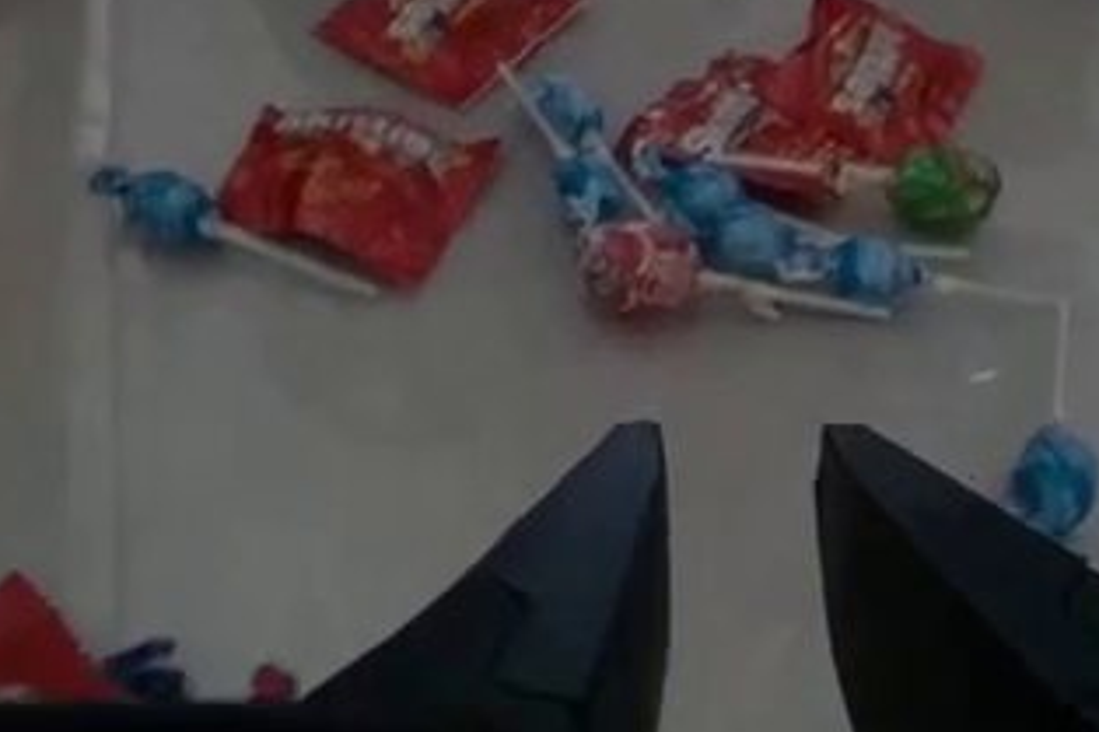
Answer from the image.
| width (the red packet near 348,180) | 6.8 cm |
